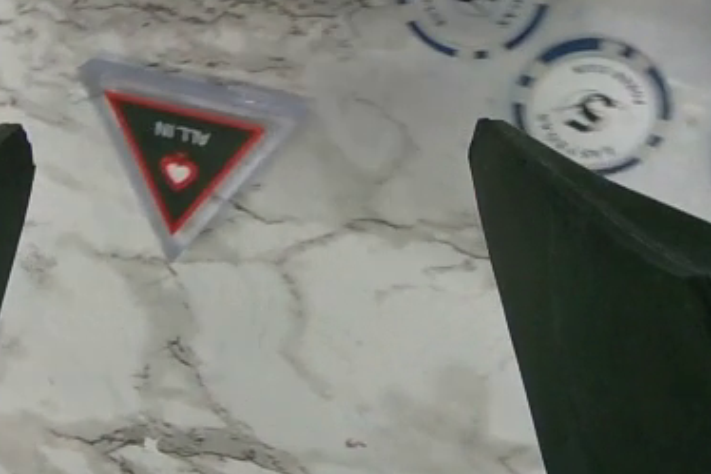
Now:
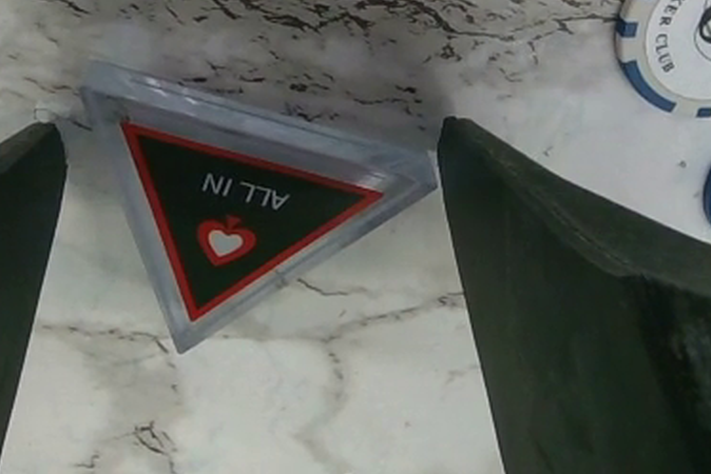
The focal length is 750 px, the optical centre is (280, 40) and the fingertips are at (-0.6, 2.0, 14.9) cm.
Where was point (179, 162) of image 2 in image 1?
[141, 116]
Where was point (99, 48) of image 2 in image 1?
[95, 50]
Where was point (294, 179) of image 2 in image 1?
[209, 121]
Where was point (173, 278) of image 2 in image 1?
[155, 205]
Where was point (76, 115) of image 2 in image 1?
[90, 95]
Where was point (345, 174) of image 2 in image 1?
[239, 115]
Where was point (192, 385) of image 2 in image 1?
[198, 303]
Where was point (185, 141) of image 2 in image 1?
[140, 100]
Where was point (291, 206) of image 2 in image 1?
[213, 142]
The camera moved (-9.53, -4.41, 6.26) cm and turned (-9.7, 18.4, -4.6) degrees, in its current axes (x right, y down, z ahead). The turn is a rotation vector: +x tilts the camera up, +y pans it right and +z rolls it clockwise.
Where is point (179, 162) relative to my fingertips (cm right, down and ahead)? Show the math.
Same point in image 1: (141, 116)
Lens distortion: small
Corrected for the turn = (141, 116) rotated by (9.7, -18.4, 4.6) degrees = (-135, -34)
Disparity in x = -135 - 179 = -314 px
Pixels from centre = -135 - 280 = -415 px
Depth = (focal length * move right - pixels from centre * move ahead) / disparity = (750 * (-9.53) - (-415) * 6.26) / (-314) = (-7147.5 - (-2597.9)) / (-314) = -4549.6 / (-314) = 14.5 cm
Right of the camera = (x - centre x) * depth / focal length = (179 - 280) * 14.5 / 750 = -2.0 cm
Down from the camera = (y - centre y) * depth / focal length = (162 - 40) * 14.5 / 750 = 2.4 cm
From the fingertips = (right, down, depth) - fingertips = (-2.0, 2.4, 14.5) - (-0.6, 2.0, 14.9) = (-1.4, 0.4, -0.4) cm
If I closed now, would that point be between the fingertips? yes
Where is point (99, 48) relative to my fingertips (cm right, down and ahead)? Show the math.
Same point in image 1: (95, 50)
Lens distortion: small
Corrected for the turn = (95, 50) rotated by (9.7, -18.4, 4.6) degrees = (-194, -115)
Disparity in x = -194 - 99 = -293 px
Pixels from centre = -194 - 280 = -474 px
Depth = (focal length * move right - pixels from centre * move ahead) / disparity = (750 * (-9.53) - (-474) * 6.26) / (-293) = (-7147.5 - (-2967.24)) / (-293) = -4180.26 / (-293) = 14.3 cm
Right of the camera = (x - centre x) * depth / focal length = (99 - 280) * 14.3 / 750 = -3.5 cm
Down from the camera = (y - centre y) * depth / focal length = (48 - 40) * 14.3 / 750 = 0.2 cm
From the fingertips = (right, down, depth) - fingertips = (-3.5, 0.2, 14.3) - (-0.6, 2.0, 14.9) = (-2.9, -1.8, -0.6) cm
If I closed now, would that point be between the fingertips? maybe
